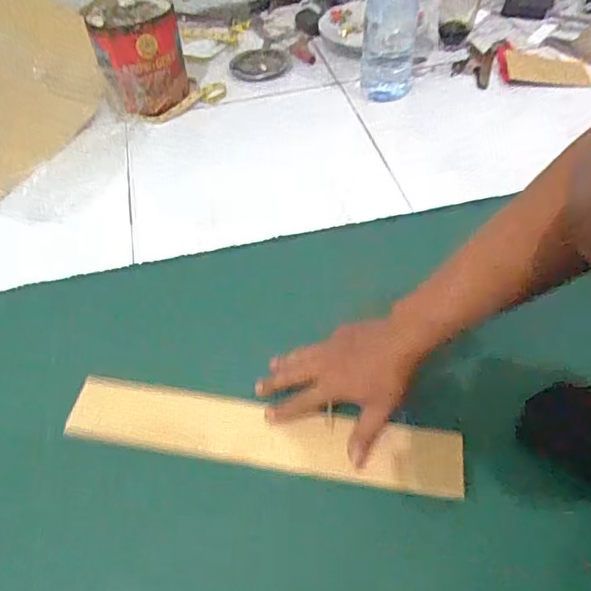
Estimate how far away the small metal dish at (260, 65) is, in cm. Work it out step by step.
Edges: (229, 68), (290, 61)
Physical span ≈ 12.0 cm
Span in the image = √((290 - 229)² + (68 - 61)²) = 61 px
Focal length ≈ 500 px
Distance from the camera = focal length × physical span / span in the image = 500 × 12.0 / 61 = 98.4 cm
